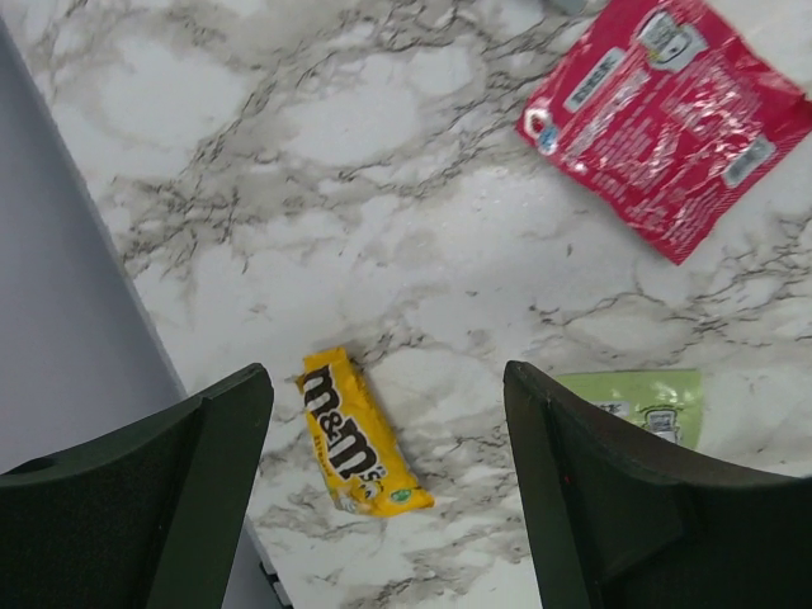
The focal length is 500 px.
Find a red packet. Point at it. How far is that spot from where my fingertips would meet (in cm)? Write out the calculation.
Where the fingertips would meet: pixel (386, 373), depth ≈ 14.9 cm
Red packet: pixel (666, 121), depth ≈ 21.8 cm
Ahead = object depth - fingertip depth = 21.8 - 14.9 = 6.9 cm
Right of the fingertips ≈ 12.1 cm
Down from the fingertips ≈ -10.3 cm
Total distance = sqrt(ahead^2 + right^2 + down^2) = sqrt(6.9^2 + 12.1^2 + (-10.3)^2) = 17.3 cm
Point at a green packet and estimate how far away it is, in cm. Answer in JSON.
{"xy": [641, 400], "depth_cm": 25.5}
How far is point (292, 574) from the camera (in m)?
0.366
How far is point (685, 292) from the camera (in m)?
0.243
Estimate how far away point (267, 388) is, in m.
0.143
